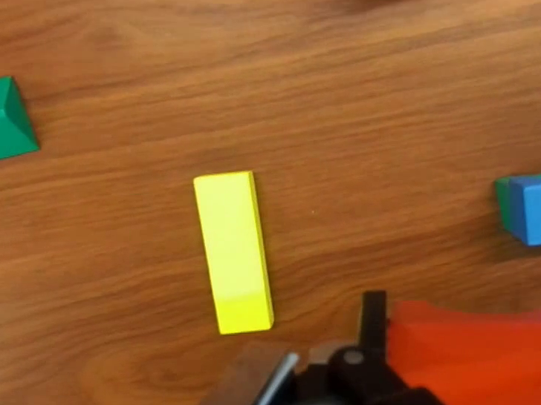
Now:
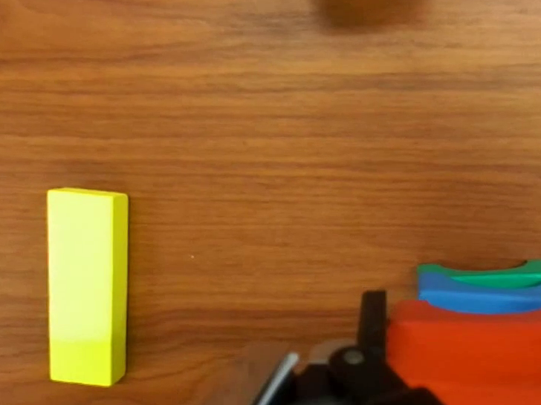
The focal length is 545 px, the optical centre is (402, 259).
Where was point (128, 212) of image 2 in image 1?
[255, 185]
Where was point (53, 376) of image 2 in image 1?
[222, 330]
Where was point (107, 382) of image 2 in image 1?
[266, 326]
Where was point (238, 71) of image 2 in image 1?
[326, 50]
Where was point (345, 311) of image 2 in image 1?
[443, 230]
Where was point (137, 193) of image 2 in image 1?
[260, 168]
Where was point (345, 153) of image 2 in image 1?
[422, 100]
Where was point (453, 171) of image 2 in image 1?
[511, 98]
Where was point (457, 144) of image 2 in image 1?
[510, 75]
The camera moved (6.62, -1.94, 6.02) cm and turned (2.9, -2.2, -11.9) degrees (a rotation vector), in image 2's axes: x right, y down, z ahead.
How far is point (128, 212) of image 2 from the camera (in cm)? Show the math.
In image 1: (255, 185)
Lens distortion: small
Corrected for the turn = (255, 185) rotated by (-2.9, 2.2, 11.9) degrees = (293, 187)
Parallax in x = 293 - 128 = 165 px
Pixels from centre = 293 - 402 = -109 px
Depth = (focal length × move right - pixels from centre × move ahead) / parallax = (545 × 6.62 - (-109) × 6.02) / 165 = (3607.9 - (-656.18)) / 165 = 4264.08 / 165 = 25.8 cm
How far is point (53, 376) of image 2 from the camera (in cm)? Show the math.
In image 1: (222, 330)
Lens distortion: small
Corrected for the turn = (222, 330) rotated by (-2.9, 2.2, 11.9) degrees = (230, 321)
Parallax in x = 230 - 53 = 177 px
Pixels from centre = 230 - 402 = -172 px
Depth = (focal length × move right - pixels from centre × move ahead) / parallax = (545 × 6.62 - (-172) × 6.02) / 177 = (3607.9 - (-1035.44)) / 177 = 4643.34 / 177 = 26.2 cm
